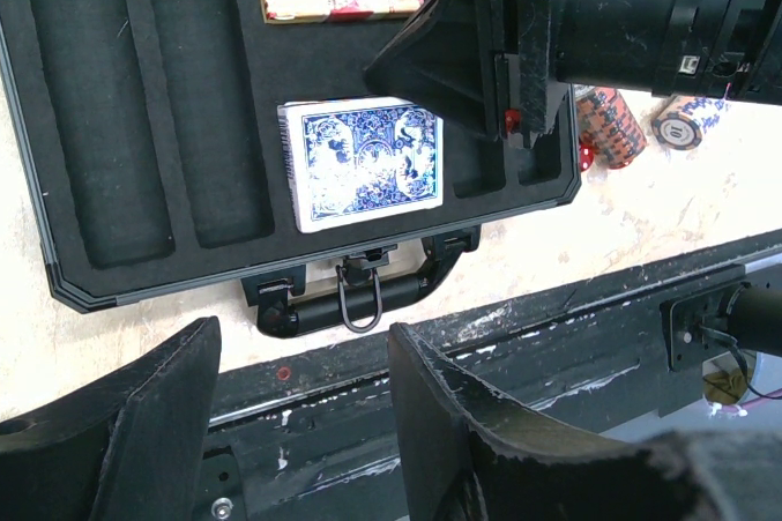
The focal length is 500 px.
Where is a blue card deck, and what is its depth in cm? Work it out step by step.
Position in the image: (360, 144)
Endpoints: (357, 99), (374, 218)
Span in pixels = sqrt((374 - 357)^2 + (218 - 99)^2) = 120 px
True span ≈ 6.5 cm
Distance from the camera = focal length * true span / span in pixels = 500 * 6.5 / 120 = 27.1 cm
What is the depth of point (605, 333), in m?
0.444
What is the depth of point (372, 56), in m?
0.277
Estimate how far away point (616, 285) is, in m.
0.448
